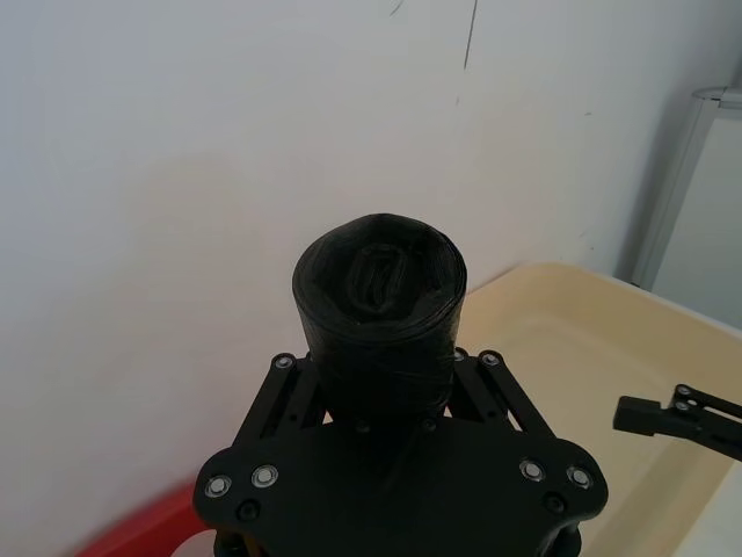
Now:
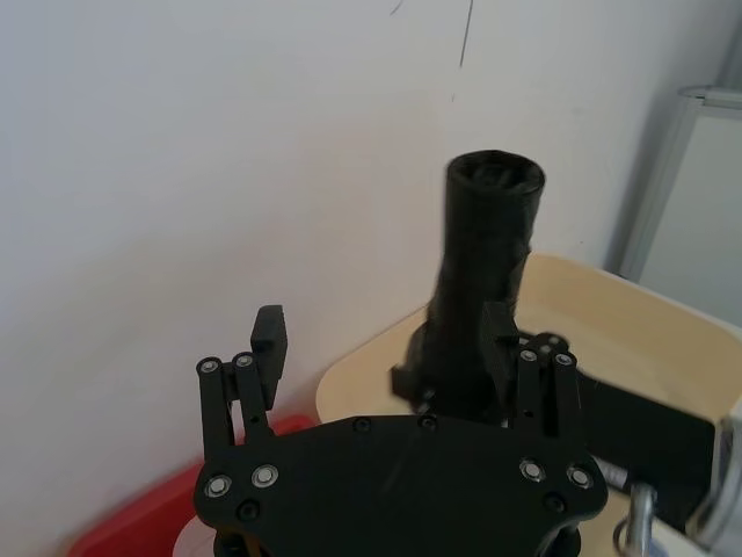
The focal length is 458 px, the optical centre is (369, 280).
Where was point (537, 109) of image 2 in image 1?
[545, 112]
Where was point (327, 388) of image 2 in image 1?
hidden
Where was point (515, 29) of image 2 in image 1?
[522, 29]
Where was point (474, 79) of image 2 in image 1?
[479, 81]
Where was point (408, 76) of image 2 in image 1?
[409, 77]
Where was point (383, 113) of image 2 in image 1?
[382, 116]
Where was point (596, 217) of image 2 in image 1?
[606, 222]
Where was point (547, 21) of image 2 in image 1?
[556, 21]
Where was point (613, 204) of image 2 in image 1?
[624, 209]
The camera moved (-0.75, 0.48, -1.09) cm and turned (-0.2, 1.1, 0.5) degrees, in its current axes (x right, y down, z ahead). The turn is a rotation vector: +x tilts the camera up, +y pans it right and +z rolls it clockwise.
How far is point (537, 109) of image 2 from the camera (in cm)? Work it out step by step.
Same point in image 1: (545, 112)
Lens distortion: small
Without the rotation = (545, 112) rotated by (0.2, -1.1, -0.5) degrees = (534, 110)
Shift in x = 534 - 537 = -3 px, too small to triangulate
Depth ≈ 46.6 cm
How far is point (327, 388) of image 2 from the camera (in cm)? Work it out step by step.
Same point in image 1: hidden, so can't triangulate
Depth ≈ 39.7 cm
